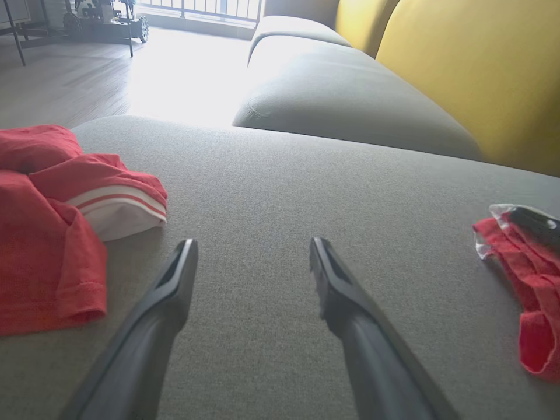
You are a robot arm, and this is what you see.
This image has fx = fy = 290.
<question>Checking: how far is point (430, 122) from my camera right now? Answer in mm. Just the number.</question>
<answer>670</answer>
<question>Tell me how far into the scene the garment @ (544, 303) sits, measured from the camera. Answer in mm. Just the number.</question>
<answer>194</answer>
<question>Assess if point (338, 210) is at a larger distance from the camera than point (299, 169).</question>
<answer>No</answer>
